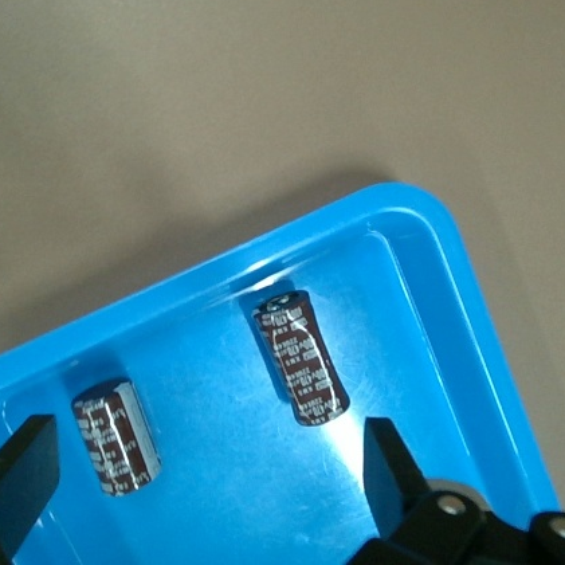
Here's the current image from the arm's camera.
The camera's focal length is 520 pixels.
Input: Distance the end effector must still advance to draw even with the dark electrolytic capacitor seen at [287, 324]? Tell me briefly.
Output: 8.1 cm ahead.
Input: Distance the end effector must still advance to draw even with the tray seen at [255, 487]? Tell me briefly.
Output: 10.5 cm ahead.
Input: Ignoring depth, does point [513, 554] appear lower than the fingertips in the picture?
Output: Yes.
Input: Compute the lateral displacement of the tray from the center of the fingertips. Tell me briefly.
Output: About 1.7 cm to the right.
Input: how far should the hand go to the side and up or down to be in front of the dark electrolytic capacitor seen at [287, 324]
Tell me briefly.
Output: Approximately 3.1 cm to the right and 2.0 cm up.
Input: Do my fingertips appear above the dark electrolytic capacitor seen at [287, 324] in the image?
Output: No.
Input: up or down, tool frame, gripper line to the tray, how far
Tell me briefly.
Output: A correction of 7.5 cm down.
